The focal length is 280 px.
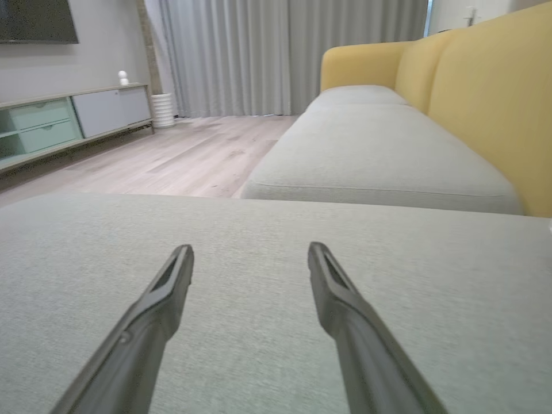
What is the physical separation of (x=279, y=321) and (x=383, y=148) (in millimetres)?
624

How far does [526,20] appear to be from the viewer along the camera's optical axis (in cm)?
72.1

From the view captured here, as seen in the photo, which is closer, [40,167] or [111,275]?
[111,275]

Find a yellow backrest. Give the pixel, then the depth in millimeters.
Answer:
[511, 103], 705 millimeters

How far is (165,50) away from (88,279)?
163.45 inches

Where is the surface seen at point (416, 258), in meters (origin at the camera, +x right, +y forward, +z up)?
(0.140, 0.294, -0.052)

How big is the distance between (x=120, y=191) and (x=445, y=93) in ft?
5.383

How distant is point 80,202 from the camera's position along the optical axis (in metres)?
0.479

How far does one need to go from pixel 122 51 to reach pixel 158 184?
2.232 meters

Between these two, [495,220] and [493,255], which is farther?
[495,220]

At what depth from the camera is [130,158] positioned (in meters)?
2.187

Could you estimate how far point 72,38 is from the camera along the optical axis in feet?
7.501

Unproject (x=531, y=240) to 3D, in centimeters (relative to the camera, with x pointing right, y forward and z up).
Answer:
(28.5, 33.4, -3.8)

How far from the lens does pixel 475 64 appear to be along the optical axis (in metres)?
0.958

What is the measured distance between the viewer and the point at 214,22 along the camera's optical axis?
3.457 metres

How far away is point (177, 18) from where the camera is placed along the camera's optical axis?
3.512 m

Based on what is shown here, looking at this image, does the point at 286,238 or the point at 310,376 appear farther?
the point at 286,238

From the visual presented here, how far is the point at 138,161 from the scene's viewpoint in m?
2.081
